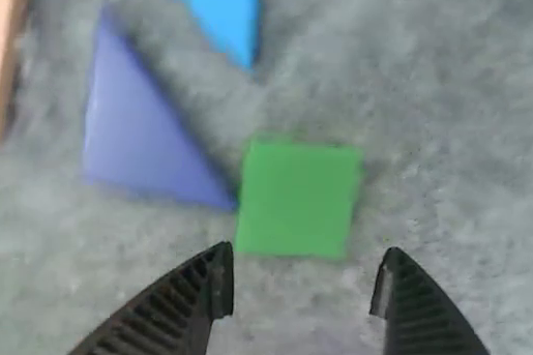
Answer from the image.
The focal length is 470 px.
Prompt: Locate a purple triangle and estimate the distance from the camera (m).
Response: (141, 134), 0.135 metres

Prompt: Test: the green square width greater than 0.02 metres?
Response: Yes.

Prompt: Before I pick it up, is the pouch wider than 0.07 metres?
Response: I can't see the pouch here.

